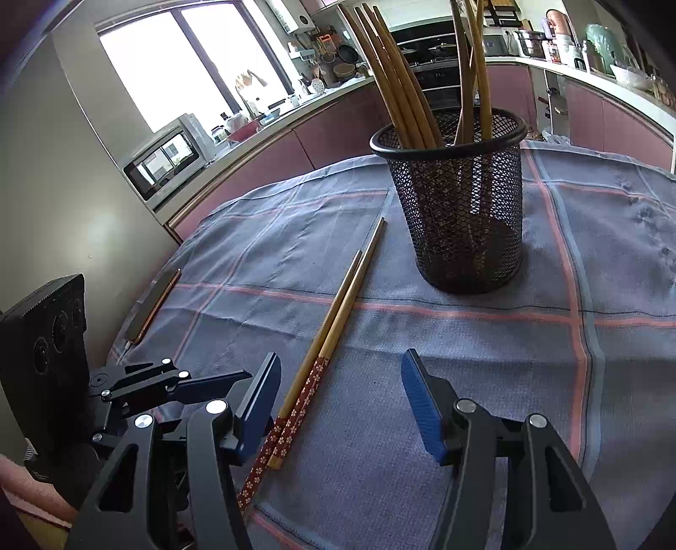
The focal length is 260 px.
Q: What depth would a depth sensor at the camera report for the microwave @ (169, 157)? In cm, please. Format: JSON
A: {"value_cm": 70.1}
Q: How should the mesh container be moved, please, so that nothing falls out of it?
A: Keep it upright and move it slowly
Q: At what distance from the camera does the spot at (353, 94) appear? In cm, please. Format: JSON
A: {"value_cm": 141.8}
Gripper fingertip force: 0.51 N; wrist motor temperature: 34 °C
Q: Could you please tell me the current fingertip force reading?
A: 0.51 N
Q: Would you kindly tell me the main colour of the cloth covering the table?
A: The cloth is mainly blue-grey.
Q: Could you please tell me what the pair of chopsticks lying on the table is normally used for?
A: Picking up and eating food
Q: How far back from the lens is the spot at (304, 228)? In cm, please. Format: JSON
A: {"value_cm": 28.5}
